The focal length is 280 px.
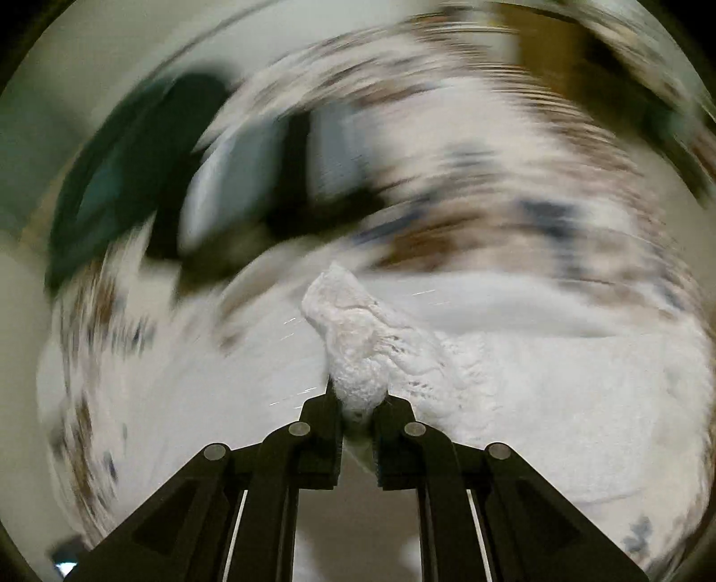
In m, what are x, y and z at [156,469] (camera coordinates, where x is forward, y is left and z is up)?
(0.250, 0.271, -0.225)

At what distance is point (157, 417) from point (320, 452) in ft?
1.151

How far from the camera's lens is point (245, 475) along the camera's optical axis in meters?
0.064

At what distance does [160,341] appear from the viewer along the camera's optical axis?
33.0 centimetres

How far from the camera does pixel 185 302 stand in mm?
340

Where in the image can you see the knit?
[560,394]

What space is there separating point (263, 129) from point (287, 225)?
0.596 ft

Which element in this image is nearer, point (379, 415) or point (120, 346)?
point (379, 415)

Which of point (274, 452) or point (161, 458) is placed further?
point (161, 458)

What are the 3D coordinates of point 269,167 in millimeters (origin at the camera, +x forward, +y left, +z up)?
(269, 95, 152)

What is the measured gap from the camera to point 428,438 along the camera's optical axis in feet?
0.241

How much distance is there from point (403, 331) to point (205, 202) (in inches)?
10.53

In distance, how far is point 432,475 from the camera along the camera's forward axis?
5.8 centimetres

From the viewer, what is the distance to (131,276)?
1.395ft

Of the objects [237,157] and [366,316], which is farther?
[237,157]

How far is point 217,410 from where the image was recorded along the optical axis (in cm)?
26.2

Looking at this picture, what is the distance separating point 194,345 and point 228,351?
0.210 ft

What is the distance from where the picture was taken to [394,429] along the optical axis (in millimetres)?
83
